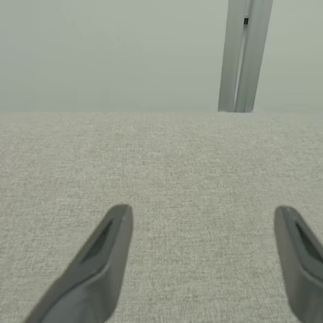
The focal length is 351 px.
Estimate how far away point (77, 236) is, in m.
0.222
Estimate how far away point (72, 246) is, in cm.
21.6
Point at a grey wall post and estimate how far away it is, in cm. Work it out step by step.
Position in the image: (247, 29)
Opposite edges: (225, 27), (266, 32)
Apparent span = sqrt((266 - 225)**2 + (32 - 27)**2) = 41 px
Actual span ~ 7.7 cm
Depth = focal length * actual span / apparent span = 351 * 7.7 / 41 = 65.9 cm
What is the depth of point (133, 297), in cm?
19.0
